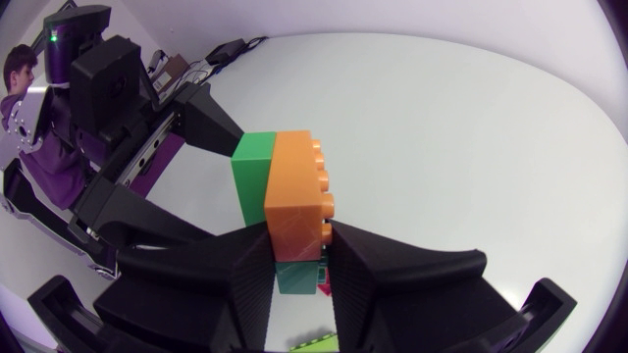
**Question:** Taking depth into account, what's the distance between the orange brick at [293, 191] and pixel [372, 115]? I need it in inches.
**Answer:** 13.6in

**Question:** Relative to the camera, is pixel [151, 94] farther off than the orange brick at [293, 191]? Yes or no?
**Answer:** yes

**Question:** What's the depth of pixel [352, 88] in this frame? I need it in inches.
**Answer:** 17.9in

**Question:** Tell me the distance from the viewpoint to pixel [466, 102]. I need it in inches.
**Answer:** 12.5in

